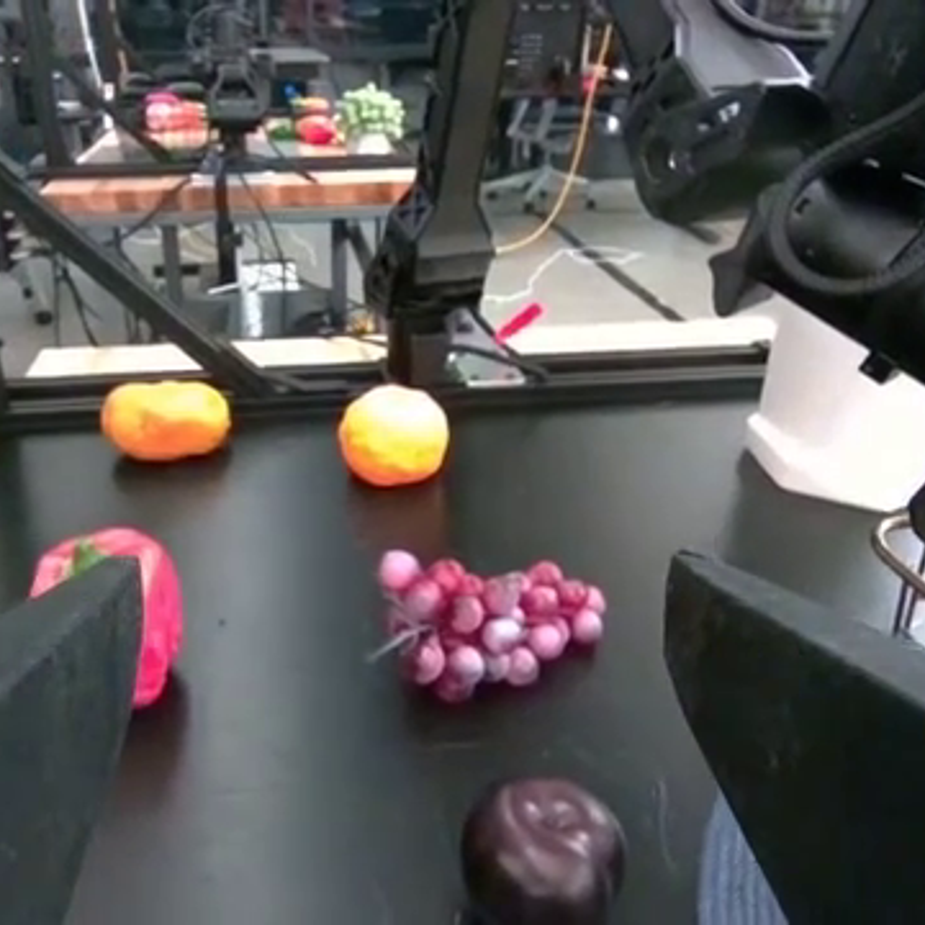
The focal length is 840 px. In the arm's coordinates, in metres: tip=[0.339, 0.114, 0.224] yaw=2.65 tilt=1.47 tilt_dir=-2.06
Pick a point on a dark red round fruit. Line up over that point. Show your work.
Dark red round fruit: at (543, 844)
Going straight down, the gripper lands: below the image
Gap right in the image ~ 0.053 m
Gap up in the image ~ 0.107 m
Image right, in the arm's axes = (cos(yaw), sin(yaw)) = (cos(2.65), sin(2.65)) = (-0.882, 0.472)
Image up, in the arm's axes = (-sin(yaw), cos(yaw)) = (-0.472, -0.882)
Move = gap right * image right + gap up * image up = 0.053 * (-0.882, 0.472) + 0.107 * (-0.472, -0.882) = (-0.097, -0.069) m
New position = tip + move = (0.339, 0.114) + (-0.097, -0.069) = (0.242, 0.045) m
Distance to move = sqrt((-0.097)**2 + (-0.069)**2) = 0.119 m
Lined up before the move (within 0.02 m)? 0.119 >= 0.02, so no
